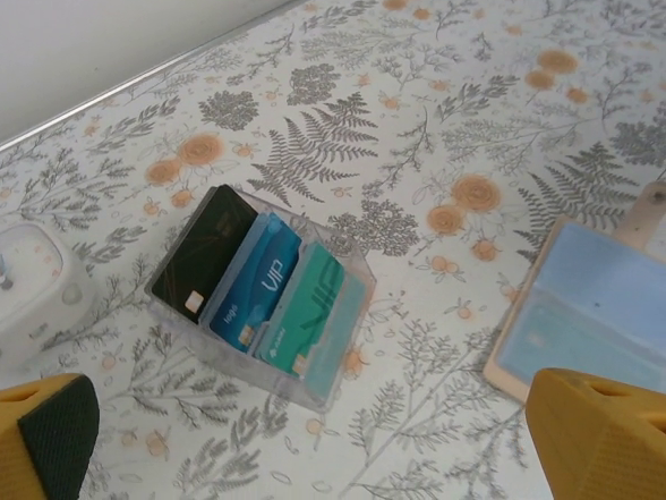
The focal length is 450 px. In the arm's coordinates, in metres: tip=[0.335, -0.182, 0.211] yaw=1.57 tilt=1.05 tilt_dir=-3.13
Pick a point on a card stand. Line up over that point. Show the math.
Card stand: at (314, 389)
Spot straight below the gripper: (322, 483)
Error right in the image ≈ -0.003 m
Error up in the image ≈ 0.050 m
Image right, in the arm's axes = (cos(yaw), sin(yaw)) = (cos(1.57), sin(1.57)) = (0.001, 1.000)
Image up, in the arm's axes = (-sin(yaw), cos(yaw)) = (-1.000, 0.001)
Move = error right * image right + error up * image up = -0.003 * (0.001, 1.000) + 0.050 * (-1.000, 0.001) = (-0.050, -0.003) m
Goal = tip + move = (0.335, -0.182) + (-0.050, -0.003) = (0.285, -0.185) m
Distance to move = sqrt((-0.050)^2 + (-0.003)^2) = 0.050 m
Lined up before moving (within 0.02 m)? 0.050 >= 0.02, so no
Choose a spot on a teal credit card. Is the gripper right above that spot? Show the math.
Teal credit card: at (301, 313)
Spot straight below the gripper: (322, 483)
Error right in the image ≈ -0.009 m
Error up in the image ≈ 0.092 m
Image right, in the arm's axes = (cos(yaw), sin(yaw)) = (cos(1.57), sin(1.57)) = (0.001, 1.000)
Image up, in the arm's axes = (-sin(yaw), cos(yaw)) = (-1.000, 0.001)
Move = error right * image right + error up * image up = -0.009 * (0.001, 1.000) + 0.092 * (-1.000, 0.001) = (-0.092, -0.009) m
Goal = tip + move = (0.335, -0.182) + (-0.092, -0.009) = (0.243, -0.191) m
Distance to move = sqrt((-0.092)^2 + (-0.009)^2) = 0.092 m
Lined up (within 0.02 m)? 0.092 >= 0.02, so no
